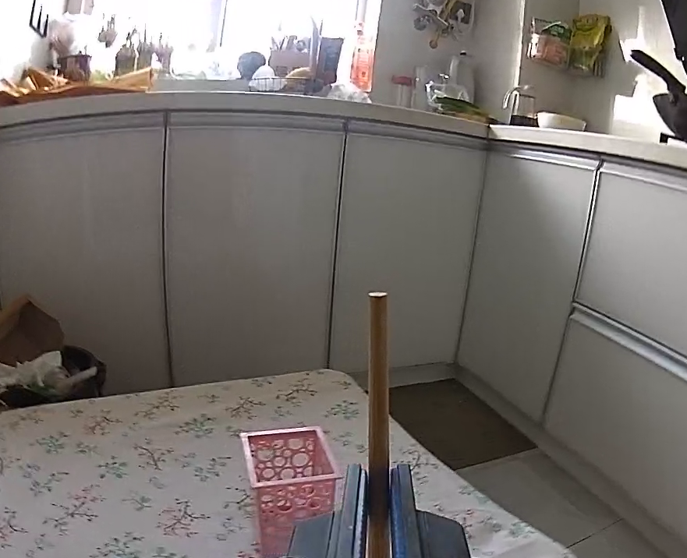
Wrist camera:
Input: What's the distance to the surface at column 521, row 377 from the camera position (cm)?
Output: approximately 112.6 cm
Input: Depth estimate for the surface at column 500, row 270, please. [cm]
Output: approximately 119.8 cm
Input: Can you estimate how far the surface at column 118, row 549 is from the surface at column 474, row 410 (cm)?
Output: approximately 108.8 cm
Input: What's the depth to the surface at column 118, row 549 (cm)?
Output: approximately 36.9 cm
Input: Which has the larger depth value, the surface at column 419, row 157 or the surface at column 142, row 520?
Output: the surface at column 419, row 157
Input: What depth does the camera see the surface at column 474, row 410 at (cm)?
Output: approximately 127.6 cm
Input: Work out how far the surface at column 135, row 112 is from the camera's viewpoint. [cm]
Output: approximately 88.9 cm
